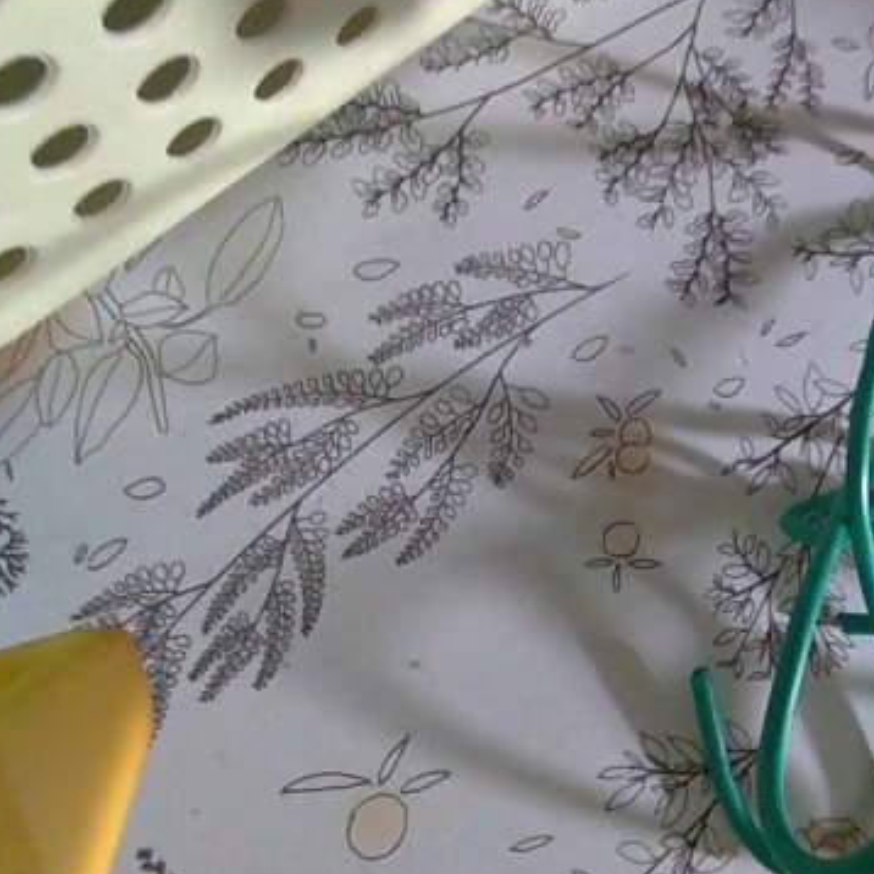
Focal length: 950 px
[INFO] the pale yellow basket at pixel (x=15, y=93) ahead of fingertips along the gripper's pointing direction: 3cm
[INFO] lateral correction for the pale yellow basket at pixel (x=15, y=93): left
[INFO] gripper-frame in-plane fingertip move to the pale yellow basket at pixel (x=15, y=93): left: 6cm, then up: 5cm
